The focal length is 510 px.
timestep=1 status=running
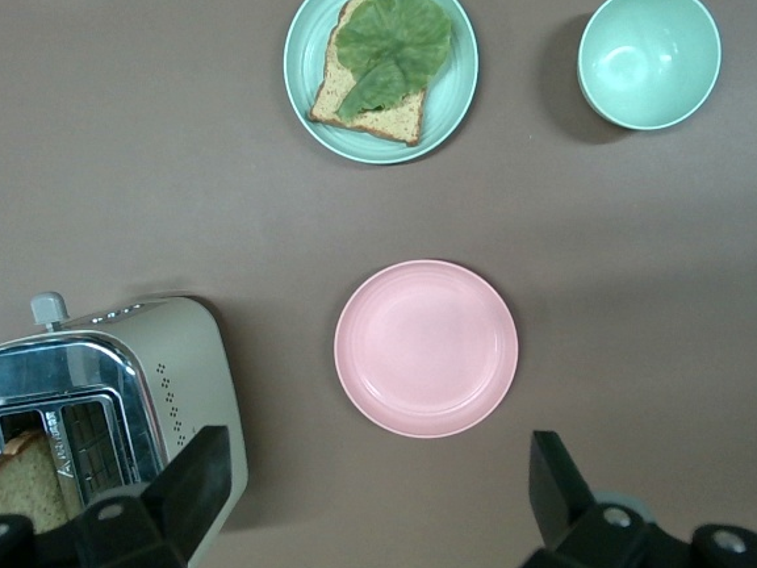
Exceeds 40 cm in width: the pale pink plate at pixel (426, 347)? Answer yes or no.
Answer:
No
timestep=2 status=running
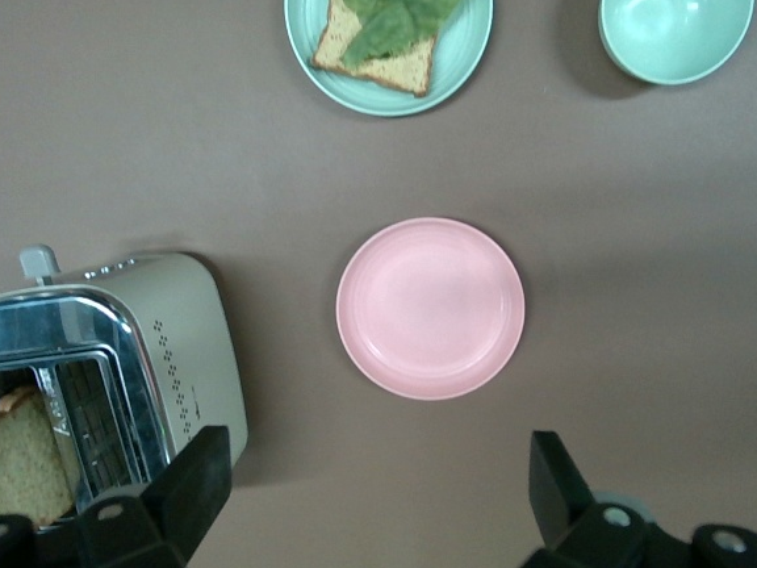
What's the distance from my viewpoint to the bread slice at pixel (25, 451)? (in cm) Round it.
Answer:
39
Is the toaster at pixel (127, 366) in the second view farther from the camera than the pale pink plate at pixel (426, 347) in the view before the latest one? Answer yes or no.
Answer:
No
